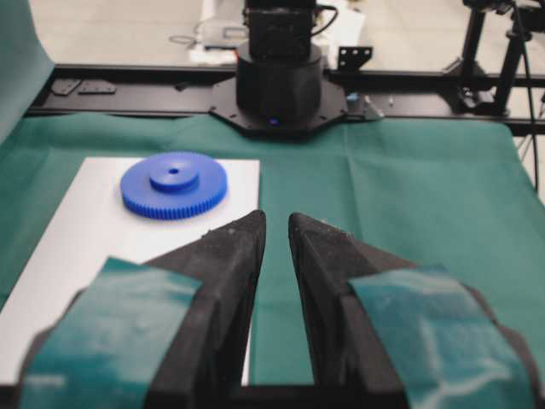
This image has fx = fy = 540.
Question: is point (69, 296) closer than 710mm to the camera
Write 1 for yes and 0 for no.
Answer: 1

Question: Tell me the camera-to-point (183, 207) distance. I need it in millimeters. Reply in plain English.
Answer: 541mm, roughly.

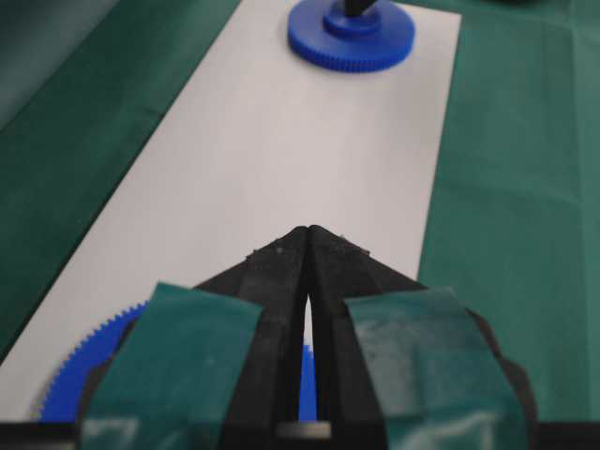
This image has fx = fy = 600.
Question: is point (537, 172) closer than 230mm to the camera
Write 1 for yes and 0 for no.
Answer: 0

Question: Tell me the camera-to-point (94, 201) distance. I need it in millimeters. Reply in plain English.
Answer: 393mm, roughly.

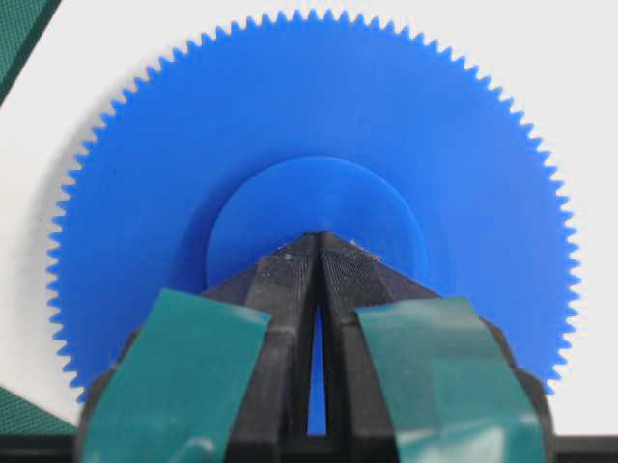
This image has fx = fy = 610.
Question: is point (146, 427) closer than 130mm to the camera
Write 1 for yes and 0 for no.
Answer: 1

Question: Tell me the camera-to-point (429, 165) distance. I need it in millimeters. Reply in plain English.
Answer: 162mm, roughly.

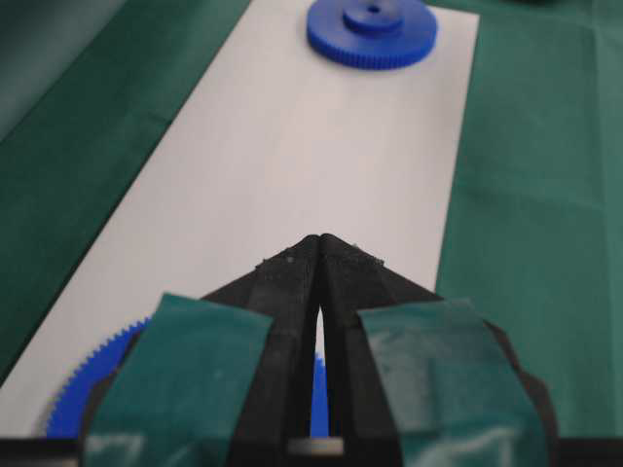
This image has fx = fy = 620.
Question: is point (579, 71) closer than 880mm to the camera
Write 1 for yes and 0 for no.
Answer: 1

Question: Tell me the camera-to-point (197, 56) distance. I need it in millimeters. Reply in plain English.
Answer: 513mm, roughly.

